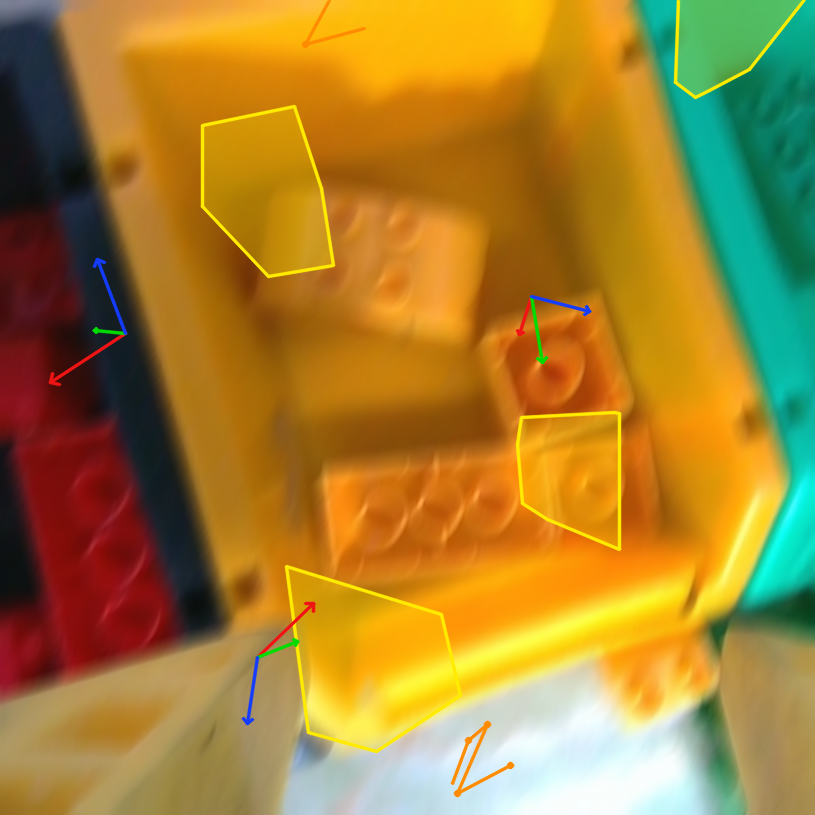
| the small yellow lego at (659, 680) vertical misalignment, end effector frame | 9.1 cm down. |
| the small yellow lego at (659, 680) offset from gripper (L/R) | 4.3 cm right. |
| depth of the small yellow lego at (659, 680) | 19.3 cm. |
